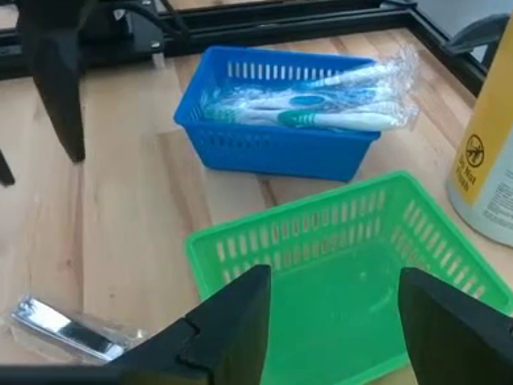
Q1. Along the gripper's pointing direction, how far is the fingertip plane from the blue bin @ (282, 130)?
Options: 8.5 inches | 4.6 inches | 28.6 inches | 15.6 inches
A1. 8.5 inches

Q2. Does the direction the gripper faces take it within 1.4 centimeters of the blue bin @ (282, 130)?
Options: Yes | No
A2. No

